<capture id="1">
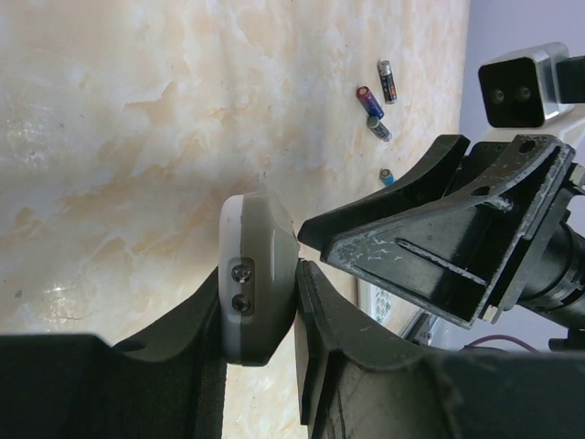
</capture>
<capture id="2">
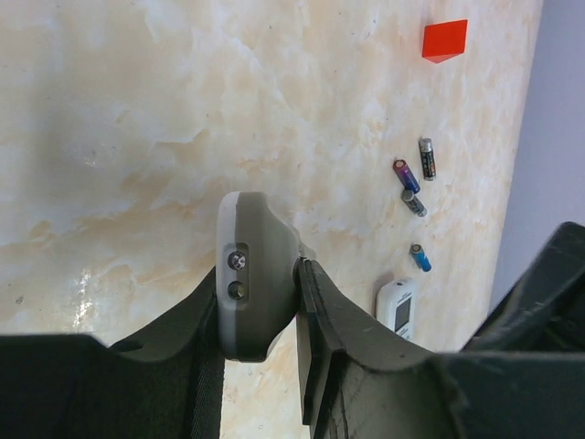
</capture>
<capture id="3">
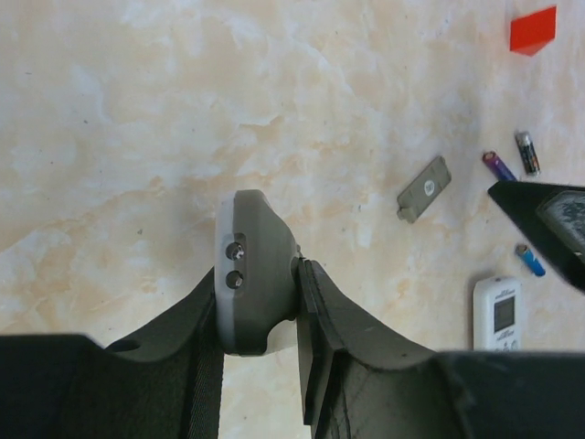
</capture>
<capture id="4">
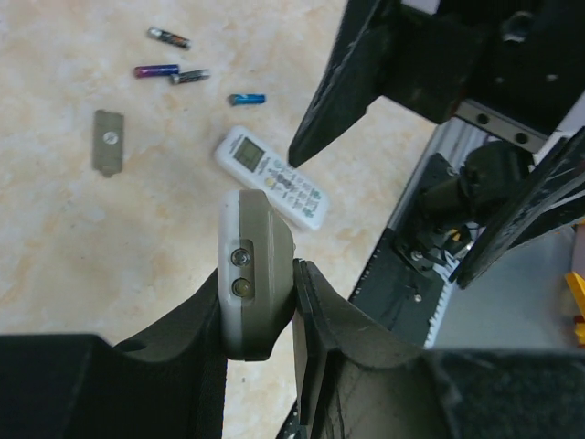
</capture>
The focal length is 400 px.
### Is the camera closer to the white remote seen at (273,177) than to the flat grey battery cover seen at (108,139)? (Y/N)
N.

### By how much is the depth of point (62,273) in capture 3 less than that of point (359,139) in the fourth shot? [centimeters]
35.1

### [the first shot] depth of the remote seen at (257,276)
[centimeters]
10.6

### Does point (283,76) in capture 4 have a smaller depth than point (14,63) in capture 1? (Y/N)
N.

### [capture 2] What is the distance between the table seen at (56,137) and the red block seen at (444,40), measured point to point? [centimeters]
31.0

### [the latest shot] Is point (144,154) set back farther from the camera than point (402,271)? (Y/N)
N.

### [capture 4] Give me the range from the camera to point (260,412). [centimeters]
34.6

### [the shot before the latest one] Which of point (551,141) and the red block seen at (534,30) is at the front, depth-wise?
red block seen at (534,30)

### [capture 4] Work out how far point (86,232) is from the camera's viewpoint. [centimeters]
30.2

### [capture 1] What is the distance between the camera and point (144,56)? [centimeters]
15.5

